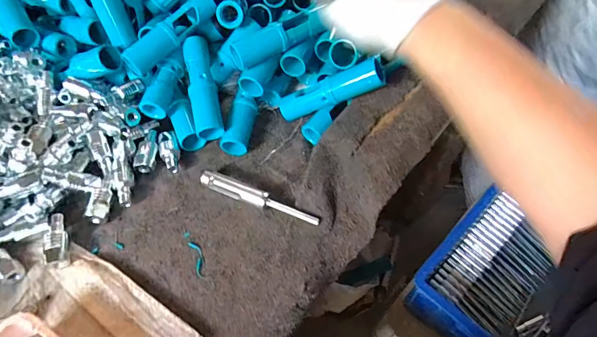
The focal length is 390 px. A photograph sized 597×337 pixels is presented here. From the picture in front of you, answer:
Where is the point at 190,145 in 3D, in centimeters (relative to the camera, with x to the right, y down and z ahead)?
(-12.2, -2.6, 44.1)

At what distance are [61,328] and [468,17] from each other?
423 millimetres

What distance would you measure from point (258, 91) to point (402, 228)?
0.63 metres

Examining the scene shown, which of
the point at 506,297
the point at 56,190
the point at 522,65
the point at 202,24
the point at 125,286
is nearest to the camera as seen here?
the point at 522,65

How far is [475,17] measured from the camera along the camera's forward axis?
0.28 m

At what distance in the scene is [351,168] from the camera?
39.6 centimetres

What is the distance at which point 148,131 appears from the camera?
0.46 metres

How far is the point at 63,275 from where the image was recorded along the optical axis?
14.54 inches

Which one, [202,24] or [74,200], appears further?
[202,24]

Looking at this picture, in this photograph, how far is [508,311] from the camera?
62.2cm

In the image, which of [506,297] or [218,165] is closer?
[218,165]

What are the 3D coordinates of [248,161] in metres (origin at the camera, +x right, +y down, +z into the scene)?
(-0.055, -0.007, 0.437)

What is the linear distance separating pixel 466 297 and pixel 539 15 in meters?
0.54

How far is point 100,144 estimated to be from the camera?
1.423ft

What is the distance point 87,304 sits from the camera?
0.35 m

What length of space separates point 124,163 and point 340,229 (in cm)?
24.0

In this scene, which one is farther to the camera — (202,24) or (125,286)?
(202,24)

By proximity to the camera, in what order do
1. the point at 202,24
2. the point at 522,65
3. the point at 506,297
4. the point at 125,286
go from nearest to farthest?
1. the point at 522,65
2. the point at 125,286
3. the point at 202,24
4. the point at 506,297

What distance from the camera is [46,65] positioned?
0.47m

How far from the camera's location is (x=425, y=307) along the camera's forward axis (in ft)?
1.99

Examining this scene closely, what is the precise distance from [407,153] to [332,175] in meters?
0.08

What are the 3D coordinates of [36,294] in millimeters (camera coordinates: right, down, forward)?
(-244, 117, 365)

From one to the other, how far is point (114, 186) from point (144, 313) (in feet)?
0.45
